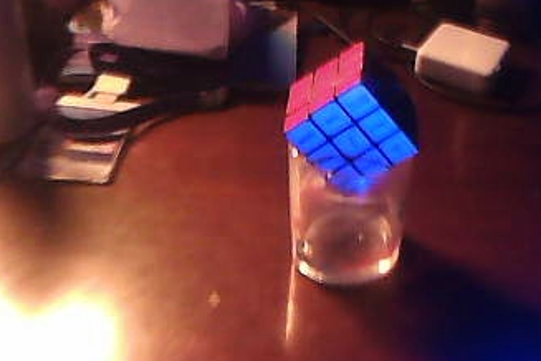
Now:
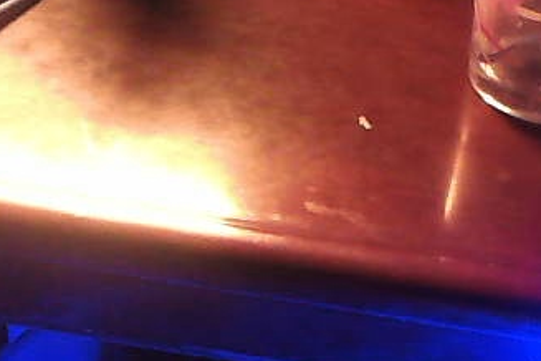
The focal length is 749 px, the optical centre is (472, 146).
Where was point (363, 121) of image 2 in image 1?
[213, 298]
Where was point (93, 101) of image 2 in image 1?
[11, 307]
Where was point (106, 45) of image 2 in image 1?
[16, 259]
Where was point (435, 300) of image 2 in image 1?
out of view
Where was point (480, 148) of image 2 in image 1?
[298, 309]
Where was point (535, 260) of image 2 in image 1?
out of view
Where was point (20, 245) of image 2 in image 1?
out of view
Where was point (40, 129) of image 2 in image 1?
out of view
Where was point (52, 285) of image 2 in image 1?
out of view
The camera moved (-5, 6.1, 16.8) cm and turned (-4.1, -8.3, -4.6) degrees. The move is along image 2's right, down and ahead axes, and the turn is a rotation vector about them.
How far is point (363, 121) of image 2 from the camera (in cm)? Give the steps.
Same point in image 1: (213, 298)
Lens distortion: small
Corrected for the turn = (213, 298) rotated by (4.1, 8.3, 4.6) degrees = (323, 222)
Shift in y = 222 - 121 = 101 px
Pixels from centre = 222 - 146 = 76 px
Depth = (focal length × move down - pixels from centre × move ahead) / shift = (749 × 6.1 - 76 × 16.8) / 101 = (4568.9 - 1276.8) / 101 = 3292.1 / 101 = 32.6 cm
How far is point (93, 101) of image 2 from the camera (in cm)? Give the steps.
Same point in image 1: (11, 307)
Lens distortion: small
Corrected for the turn = (11, 307) rotated by (4.1, 8.3, 4.6) degrees = (145, 212)
Shift in y = 212 - 101 = 111 px
Pixels from centre = 212 - 146 = 66 px
Depth = (focal length × move down - pixels from centre × move ahead) / shift = (749 × 6.1 - 66 × 16.8) / 111 = (4568.9 - 1108.8) / 111 = 3460.1 / 111 = 31.2 cm
